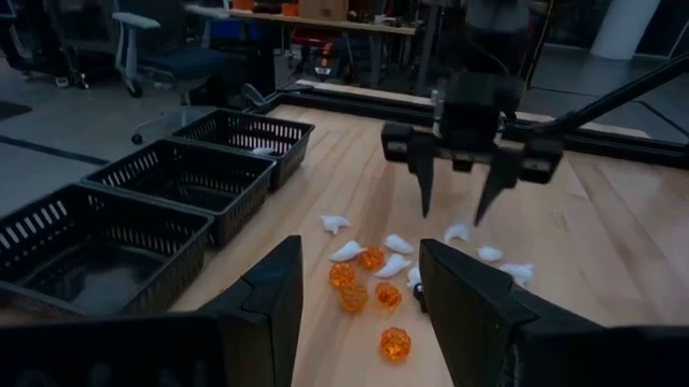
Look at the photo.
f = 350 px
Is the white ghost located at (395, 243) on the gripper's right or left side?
Right.

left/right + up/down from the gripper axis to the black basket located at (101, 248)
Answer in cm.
Left 23.9 centimetres and down 10.0 centimetres.

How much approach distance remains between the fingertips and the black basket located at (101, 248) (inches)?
7.4 inches.

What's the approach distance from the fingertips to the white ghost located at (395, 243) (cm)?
21.6 centimetres.

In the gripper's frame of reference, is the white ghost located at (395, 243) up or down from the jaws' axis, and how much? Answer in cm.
Down 10.8 centimetres.

